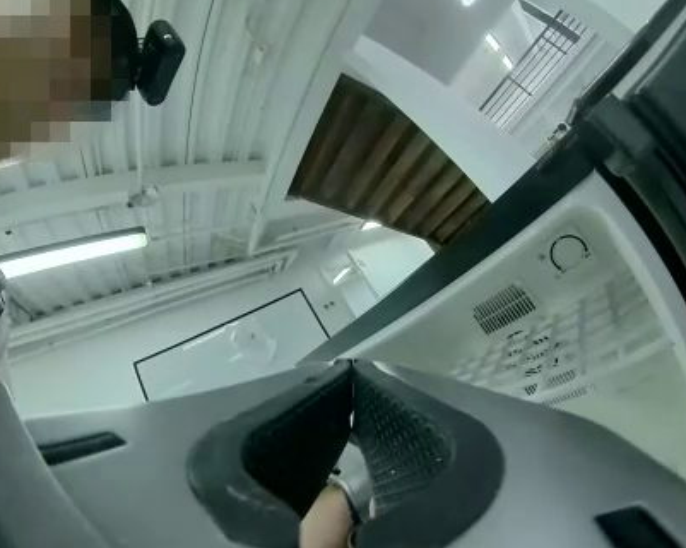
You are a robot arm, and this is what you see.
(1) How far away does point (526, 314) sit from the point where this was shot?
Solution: roughly 0.31 meters
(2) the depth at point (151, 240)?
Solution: roughly 1.96 meters
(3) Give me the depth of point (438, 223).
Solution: roughly 2.82 meters
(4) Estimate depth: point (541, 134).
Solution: roughly 3.78 meters
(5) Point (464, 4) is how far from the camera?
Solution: roughly 2.58 meters
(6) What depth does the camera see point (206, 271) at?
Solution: roughly 2.83 meters
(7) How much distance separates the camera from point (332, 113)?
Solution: roughly 1.75 meters
